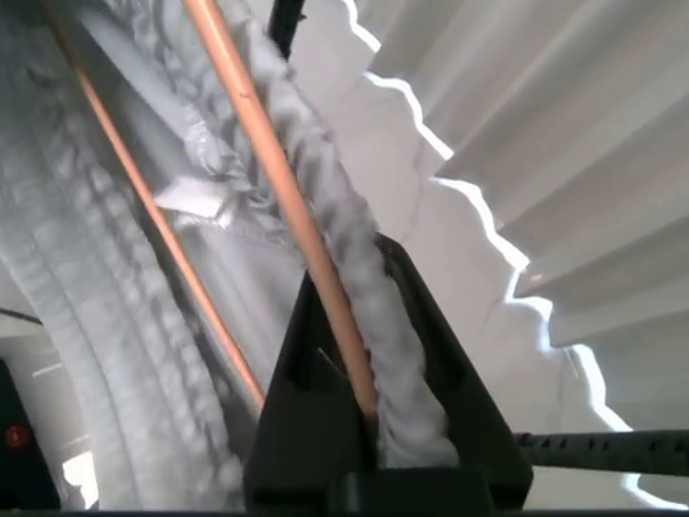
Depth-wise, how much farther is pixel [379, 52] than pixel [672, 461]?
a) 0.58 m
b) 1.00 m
b)
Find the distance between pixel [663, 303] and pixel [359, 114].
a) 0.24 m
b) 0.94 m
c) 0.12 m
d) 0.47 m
b)
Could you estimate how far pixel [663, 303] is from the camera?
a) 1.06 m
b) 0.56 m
a)
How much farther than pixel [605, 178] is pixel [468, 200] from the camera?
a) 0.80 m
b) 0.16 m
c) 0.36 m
c)
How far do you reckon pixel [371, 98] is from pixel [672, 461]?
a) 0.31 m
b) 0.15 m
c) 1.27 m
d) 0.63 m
c)
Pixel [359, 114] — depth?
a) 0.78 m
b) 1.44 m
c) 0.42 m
b)
